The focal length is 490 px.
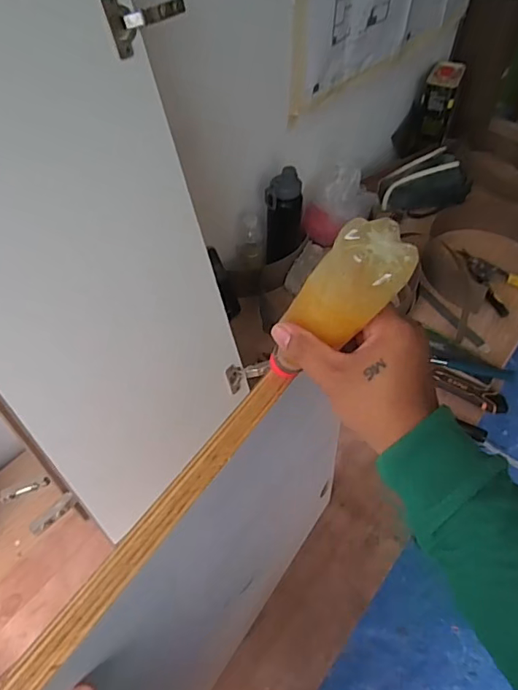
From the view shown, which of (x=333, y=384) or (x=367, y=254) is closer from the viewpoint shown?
(x=367, y=254)

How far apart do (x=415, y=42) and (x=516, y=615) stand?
1370 mm

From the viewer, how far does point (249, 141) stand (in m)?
1.02

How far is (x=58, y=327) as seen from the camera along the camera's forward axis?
2.045ft

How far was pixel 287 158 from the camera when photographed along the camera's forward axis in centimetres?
109.9

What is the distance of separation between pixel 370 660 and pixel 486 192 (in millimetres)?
1313

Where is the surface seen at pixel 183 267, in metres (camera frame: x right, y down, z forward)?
(-0.104, -0.107, 0.676)

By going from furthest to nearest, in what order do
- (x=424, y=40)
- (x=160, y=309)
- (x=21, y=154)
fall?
1. (x=424, y=40)
2. (x=160, y=309)
3. (x=21, y=154)

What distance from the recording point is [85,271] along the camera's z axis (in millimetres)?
625

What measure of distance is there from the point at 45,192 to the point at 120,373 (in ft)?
0.80

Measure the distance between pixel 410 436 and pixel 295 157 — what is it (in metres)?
0.94

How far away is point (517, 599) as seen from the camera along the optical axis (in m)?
0.29

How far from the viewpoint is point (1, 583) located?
0.76 m

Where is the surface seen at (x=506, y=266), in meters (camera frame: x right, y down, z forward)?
(0.632, -0.200, 1.252)

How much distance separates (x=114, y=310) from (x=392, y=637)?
1.14m

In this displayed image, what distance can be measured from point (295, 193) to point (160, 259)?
48.8 cm

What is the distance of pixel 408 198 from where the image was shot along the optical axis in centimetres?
136.1

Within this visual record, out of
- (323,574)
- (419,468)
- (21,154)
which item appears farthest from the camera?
(323,574)

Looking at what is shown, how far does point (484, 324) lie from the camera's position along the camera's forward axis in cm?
111.1

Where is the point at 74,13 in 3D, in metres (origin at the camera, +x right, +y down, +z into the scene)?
(-0.193, -0.347, 0.513)

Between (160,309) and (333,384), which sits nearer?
(333,384)

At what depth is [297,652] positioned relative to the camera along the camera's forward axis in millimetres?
705

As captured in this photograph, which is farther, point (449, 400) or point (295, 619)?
point (449, 400)
